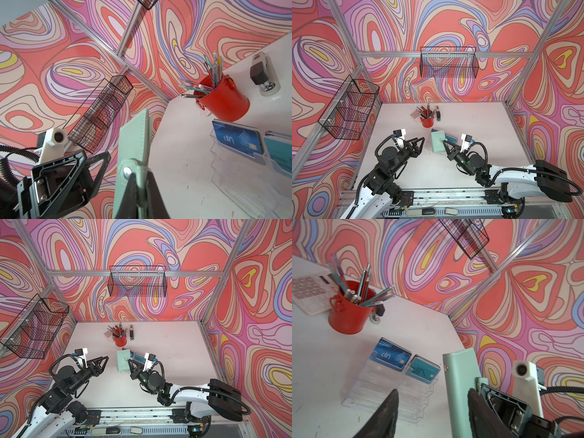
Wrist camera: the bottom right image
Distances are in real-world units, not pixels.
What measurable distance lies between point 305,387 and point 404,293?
0.57 m

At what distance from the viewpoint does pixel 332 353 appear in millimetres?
300

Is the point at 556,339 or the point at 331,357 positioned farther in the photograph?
the point at 556,339

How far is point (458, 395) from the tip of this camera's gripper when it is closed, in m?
0.08

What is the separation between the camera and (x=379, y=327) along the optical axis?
1.487 feet

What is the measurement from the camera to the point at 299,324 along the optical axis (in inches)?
11.31

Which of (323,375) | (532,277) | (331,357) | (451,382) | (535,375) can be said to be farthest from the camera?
(532,277)

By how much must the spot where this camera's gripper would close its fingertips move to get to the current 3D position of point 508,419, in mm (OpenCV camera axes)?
(110, 77, 94)

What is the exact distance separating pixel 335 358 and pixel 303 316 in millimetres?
133

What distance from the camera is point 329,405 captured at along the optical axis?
0.25 m

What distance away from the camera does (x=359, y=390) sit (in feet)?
0.97

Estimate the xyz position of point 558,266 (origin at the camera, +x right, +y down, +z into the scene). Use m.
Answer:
(0.619, -0.298, 0.648)

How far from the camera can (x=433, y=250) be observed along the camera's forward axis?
60.2 cm

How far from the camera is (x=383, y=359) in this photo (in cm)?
29.8

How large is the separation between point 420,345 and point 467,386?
0.40m

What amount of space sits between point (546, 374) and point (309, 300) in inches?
38.04

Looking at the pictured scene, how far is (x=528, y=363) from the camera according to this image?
22.7 centimetres

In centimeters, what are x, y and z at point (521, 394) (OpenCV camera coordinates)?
(15.1, 11.3, 23.0)

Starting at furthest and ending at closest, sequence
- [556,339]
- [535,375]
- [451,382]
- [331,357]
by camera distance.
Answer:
[556,339] > [331,357] > [535,375] > [451,382]

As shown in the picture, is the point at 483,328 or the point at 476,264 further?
the point at 483,328

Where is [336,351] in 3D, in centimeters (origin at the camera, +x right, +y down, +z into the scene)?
(-26.5, 5.5, 30.9)

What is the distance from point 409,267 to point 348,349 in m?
0.46

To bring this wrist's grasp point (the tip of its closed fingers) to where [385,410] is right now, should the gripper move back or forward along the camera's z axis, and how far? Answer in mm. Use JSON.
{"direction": "back", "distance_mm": 25}

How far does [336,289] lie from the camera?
0.38 m

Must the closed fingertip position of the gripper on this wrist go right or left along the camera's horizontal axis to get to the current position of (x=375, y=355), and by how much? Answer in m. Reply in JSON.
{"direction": "left", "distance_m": 0.145}

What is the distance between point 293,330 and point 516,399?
47.4cm
